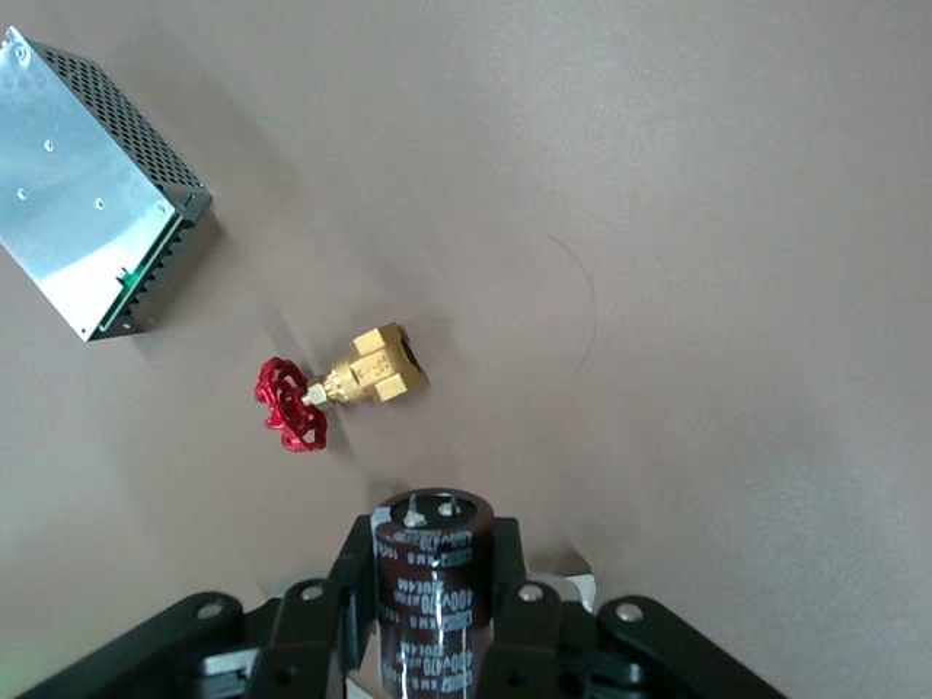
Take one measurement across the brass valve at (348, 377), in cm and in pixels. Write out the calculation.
Real size ≈ 5.6 cm
Endpoints: (305, 395), (410, 352)
Size in pixels = √((410 − 305)² + (395 − 352)²) = 113 px
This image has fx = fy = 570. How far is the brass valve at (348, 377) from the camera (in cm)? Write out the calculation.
Depth = focal length × real size ÷ size in pixels = 570 × 5.6 ÷ 113 = 28.2 cm
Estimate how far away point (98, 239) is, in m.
0.288
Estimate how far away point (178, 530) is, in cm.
35.8
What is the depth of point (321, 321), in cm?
30.2
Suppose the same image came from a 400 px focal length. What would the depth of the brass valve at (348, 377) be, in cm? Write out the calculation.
Depth = focal length × real size ÷ size in pixels = 400 × 5.6 ÷ 113 = 19.8 cm
